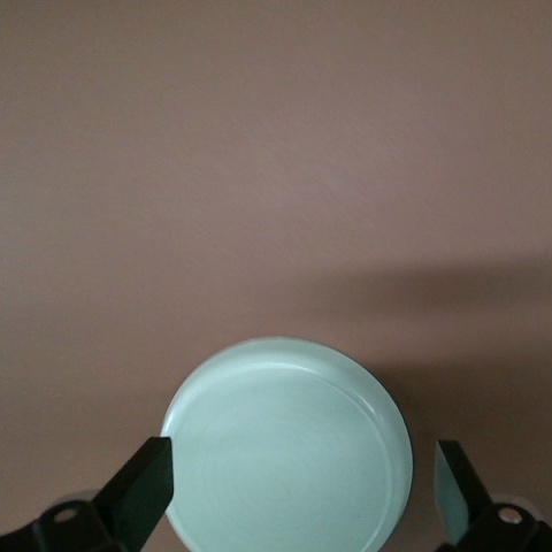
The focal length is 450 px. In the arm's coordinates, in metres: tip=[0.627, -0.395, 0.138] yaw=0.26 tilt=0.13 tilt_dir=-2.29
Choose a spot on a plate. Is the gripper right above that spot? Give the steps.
Plate: pixel (292, 451)
Spot straight below the gripper: (341, 338)
Error right in the picture ≈ -0.031 m
Error up in the picture ≈ -0.069 m
Picture right, in the arm's axes = (cos(yaw), sin(yaw)) = (cos(0.26), sin(0.26)) = (0.966, 0.257)
Picture up, in the arm's axes = (-sin(yaw), cos(yaw)) = (-0.257, 0.966)
Move = error right × picture right + error up × picture up = -0.031 × (0.966, 0.257) + (-0.069) × (-0.257, 0.966) = (-0.012, -0.075) m
New position = tip + move = (0.627, -0.395) + (-0.012, -0.075) = (0.615, -0.470) m
Distance to move = √((-0.012)² + (-0.075)²) = 0.076 m
Lined up (within 0.02 m)? 0.076 ≥ 0.02, so no
